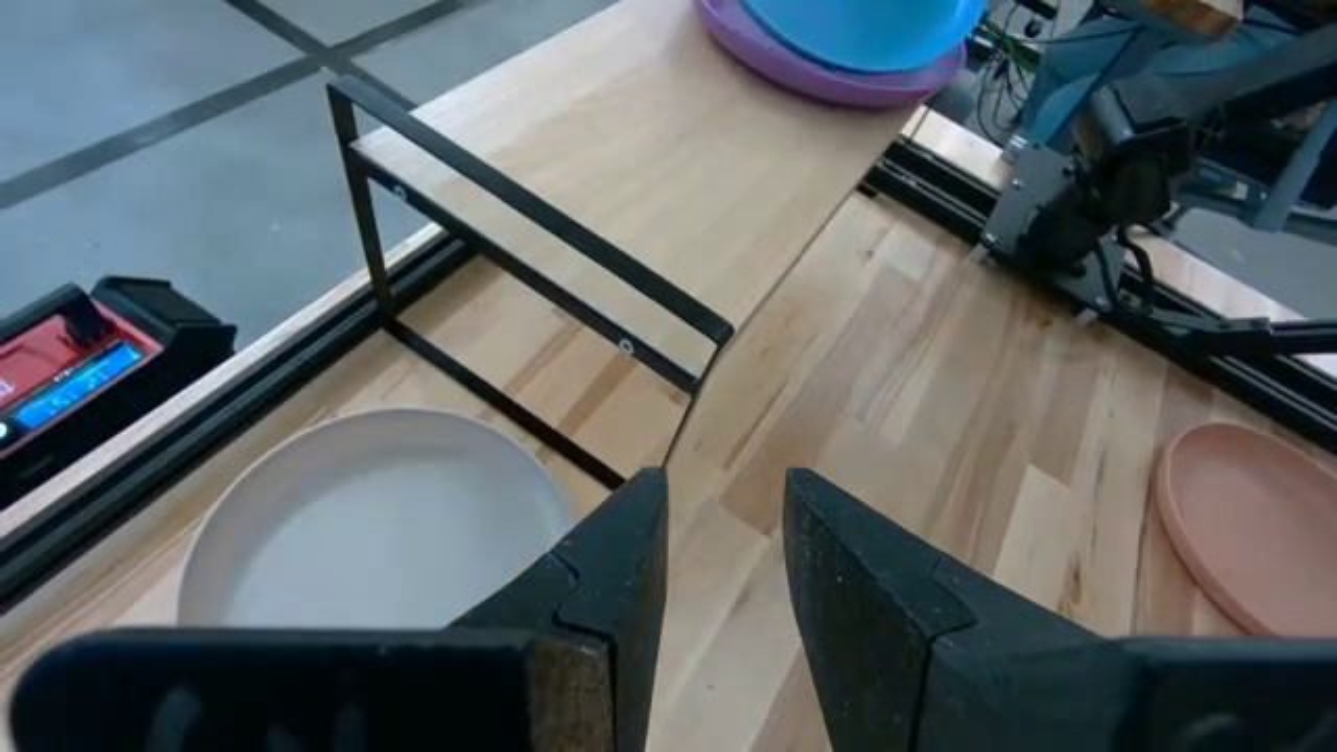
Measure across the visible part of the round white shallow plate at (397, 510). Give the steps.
True span ≈ 17.7 cm
Edges: (207, 519), (569, 519)
Span in the image = 569 - 207 = 362 px
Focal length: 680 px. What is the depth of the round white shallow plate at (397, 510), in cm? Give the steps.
Distance = focal length × true span / span in the image = 680 × 17.7 / 362 = 33.2 cm
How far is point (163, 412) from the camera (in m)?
0.360
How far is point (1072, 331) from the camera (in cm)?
59.0
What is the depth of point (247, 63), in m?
1.849
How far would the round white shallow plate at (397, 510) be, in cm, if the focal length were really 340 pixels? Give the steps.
Distance = focal length × true span / span in the image = 340 × 17.7 / 362 = 16.6 cm
